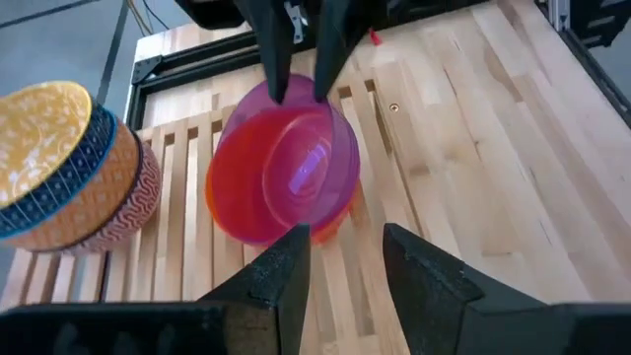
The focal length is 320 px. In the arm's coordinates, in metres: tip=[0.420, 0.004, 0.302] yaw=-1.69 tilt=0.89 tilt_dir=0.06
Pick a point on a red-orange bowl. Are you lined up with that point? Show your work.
Red-orange bowl: at (227, 197)
Spot straight below the gripper: (375, 301)
Gap right in the picture ≈ -0.104 m
Gap up in the picture ≈ 0.073 m
Picture right, in the arm's axes = (cos(yaw), sin(yaw)) = (cos(-1.69), sin(-1.69)) = (-0.119, -0.993)
Picture up, in the arm's axes = (-sin(yaw), cos(yaw)) = (0.993, -0.119)
Move = gap right · picture right + gap up · picture up = -0.104 · (-0.119, -0.993) + 0.073 · (0.993, -0.119) = (0.085, 0.095) m
New position = tip + move = (0.420, 0.004) + (0.085, 0.095) = (0.505, 0.099) m
Length of the move = √(0.085² + 0.095²) = 0.127 m
Lined up (within 0.02 m)? 0.127 ≥ 0.02, so no
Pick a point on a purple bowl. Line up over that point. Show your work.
Purple bowl: at (295, 157)
Spot straight below the gripper: (375, 301)
Gap right in the picture ≈ -0.055 m
Gap up in the picture ≈ 0.111 m
Picture right, in the arm's axes = (cos(yaw), sin(yaw)) = (cos(-1.69), sin(-1.69)) = (-0.119, -0.993)
Picture up, in the arm's axes = (-sin(yaw), cos(yaw)) = (0.993, -0.119)
Move = gap right · picture right + gap up · picture up = -0.055 · (-0.119, -0.993) + 0.111 · (0.993, -0.119) = (0.117, 0.041) m
New position = tip + move = (0.420, 0.004) + (0.117, 0.041) = (0.537, 0.045) m
Length of the move = √(0.117² + 0.041²) = 0.124 m
Lined up before moving (within 0.02 m)? 0.124 ≥ 0.02, so no
